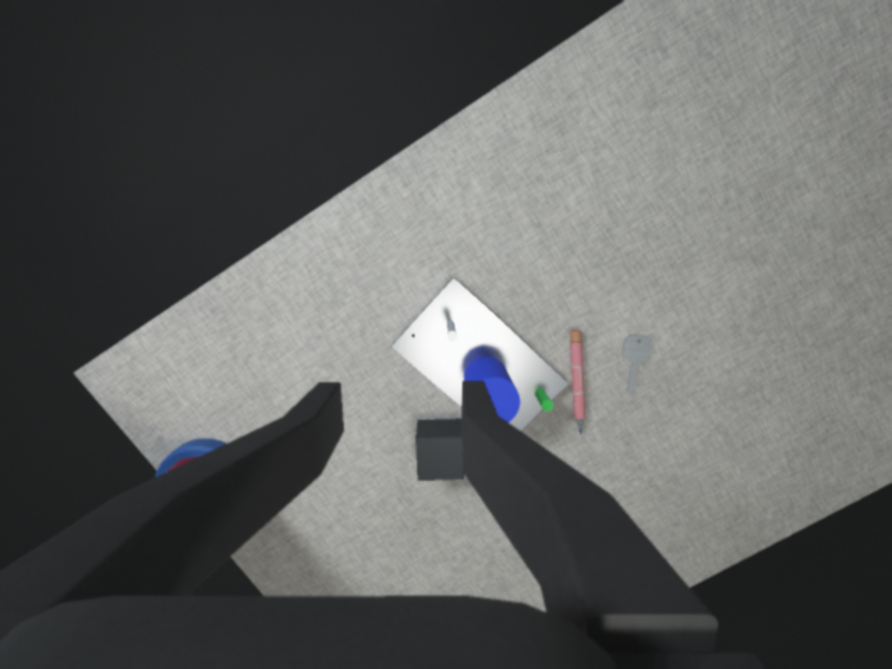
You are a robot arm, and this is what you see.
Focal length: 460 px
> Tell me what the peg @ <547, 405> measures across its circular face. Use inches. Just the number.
0.4
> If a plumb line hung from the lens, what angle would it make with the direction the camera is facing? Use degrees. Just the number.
13
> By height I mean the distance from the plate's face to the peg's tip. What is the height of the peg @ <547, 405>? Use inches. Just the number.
1.2
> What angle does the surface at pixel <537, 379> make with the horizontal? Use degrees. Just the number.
0
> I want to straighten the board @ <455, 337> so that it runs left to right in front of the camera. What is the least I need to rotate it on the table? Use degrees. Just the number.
42
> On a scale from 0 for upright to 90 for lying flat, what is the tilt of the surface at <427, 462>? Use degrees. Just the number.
90
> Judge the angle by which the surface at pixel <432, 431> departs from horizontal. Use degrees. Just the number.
89
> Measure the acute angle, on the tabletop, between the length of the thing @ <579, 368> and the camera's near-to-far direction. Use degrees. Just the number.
2
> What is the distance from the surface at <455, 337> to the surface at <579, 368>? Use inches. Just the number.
5.4
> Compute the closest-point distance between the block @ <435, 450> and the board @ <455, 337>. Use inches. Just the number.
0.5
